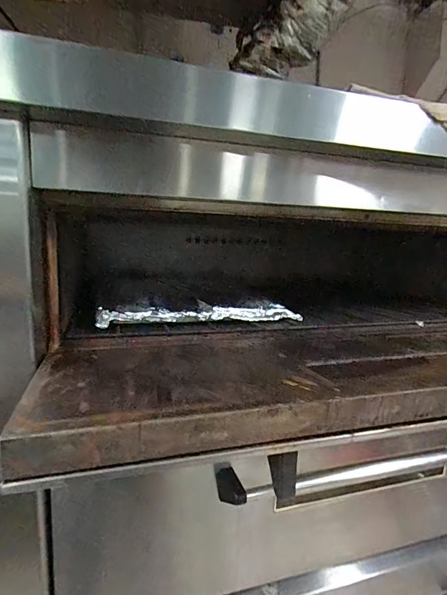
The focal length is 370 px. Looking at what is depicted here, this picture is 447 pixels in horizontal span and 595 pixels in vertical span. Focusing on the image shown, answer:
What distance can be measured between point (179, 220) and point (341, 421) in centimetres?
58.5

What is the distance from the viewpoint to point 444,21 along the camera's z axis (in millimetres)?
1924

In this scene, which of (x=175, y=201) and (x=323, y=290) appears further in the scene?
(x=323, y=290)

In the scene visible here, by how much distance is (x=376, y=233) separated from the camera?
1056 mm

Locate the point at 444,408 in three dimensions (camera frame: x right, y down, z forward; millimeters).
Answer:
(308, 154, 510)

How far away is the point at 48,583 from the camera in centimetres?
67.3

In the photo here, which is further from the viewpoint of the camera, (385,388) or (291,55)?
(291,55)

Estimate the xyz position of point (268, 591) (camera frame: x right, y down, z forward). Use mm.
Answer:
(100, 656, 815)

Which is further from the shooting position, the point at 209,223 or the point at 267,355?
the point at 209,223

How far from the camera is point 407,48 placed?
203.8 cm

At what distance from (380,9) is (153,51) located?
4.292ft

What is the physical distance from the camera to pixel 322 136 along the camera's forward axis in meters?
1.403

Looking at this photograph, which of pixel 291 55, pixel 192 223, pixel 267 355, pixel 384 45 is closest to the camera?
pixel 267 355

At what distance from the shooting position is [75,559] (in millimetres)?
695

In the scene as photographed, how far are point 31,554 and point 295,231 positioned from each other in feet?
3.051

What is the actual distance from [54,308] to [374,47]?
232.0 cm

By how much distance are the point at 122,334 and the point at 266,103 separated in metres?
0.997

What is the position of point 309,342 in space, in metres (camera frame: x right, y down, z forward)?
(0.179, 0.093, 0.758)

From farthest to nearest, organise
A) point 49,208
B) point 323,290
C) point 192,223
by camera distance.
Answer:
point 323,290 → point 192,223 → point 49,208

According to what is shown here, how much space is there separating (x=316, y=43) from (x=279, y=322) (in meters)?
1.041

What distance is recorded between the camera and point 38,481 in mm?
363

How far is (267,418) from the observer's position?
16.84 inches

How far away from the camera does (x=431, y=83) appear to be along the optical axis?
81.85 inches
